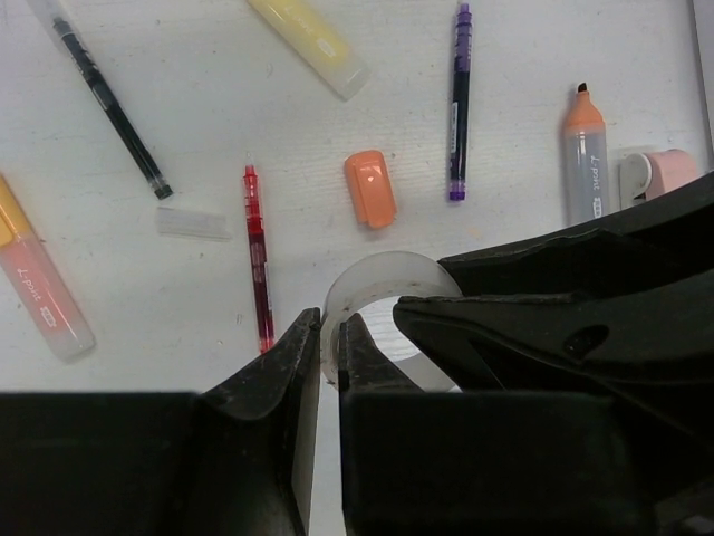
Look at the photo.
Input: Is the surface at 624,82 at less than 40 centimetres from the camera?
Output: yes
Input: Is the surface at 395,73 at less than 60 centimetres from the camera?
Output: yes
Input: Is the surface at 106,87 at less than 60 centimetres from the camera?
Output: yes
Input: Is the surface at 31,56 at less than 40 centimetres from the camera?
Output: yes
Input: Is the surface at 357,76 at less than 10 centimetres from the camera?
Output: no
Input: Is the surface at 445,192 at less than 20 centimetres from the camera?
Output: no
